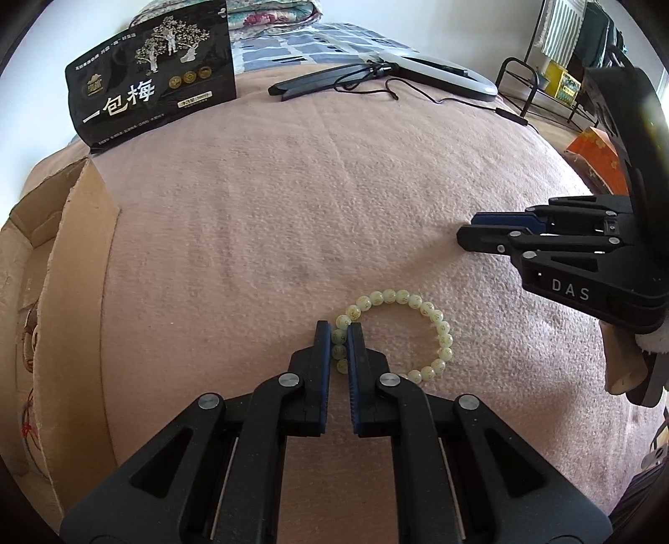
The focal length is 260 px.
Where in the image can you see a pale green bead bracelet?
(435, 318)

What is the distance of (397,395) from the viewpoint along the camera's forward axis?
7.0 cm

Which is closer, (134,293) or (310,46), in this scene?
(134,293)

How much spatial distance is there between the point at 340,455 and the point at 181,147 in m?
0.289

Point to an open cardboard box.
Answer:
[79, 260]

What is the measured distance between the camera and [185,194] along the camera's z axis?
0.175 m

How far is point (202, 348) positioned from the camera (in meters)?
0.118

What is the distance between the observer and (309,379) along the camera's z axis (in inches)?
3.18

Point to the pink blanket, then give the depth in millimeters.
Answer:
(335, 188), 182 millimeters

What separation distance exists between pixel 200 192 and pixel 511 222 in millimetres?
226

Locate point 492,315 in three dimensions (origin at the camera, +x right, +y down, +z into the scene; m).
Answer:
(0.097, 0.032, 0.137)

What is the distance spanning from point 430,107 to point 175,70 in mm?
333

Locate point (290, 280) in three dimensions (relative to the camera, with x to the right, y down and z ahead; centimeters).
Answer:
(-2.5, 0.9, 14.3)

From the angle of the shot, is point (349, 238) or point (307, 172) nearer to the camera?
point (349, 238)

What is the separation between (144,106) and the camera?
0.683 ft

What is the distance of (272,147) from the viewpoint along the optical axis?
0.207 metres

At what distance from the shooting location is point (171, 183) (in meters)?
0.182

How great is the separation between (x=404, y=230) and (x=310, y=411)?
130 mm

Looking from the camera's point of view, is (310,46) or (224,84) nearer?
(224,84)

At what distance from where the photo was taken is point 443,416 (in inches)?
2.50
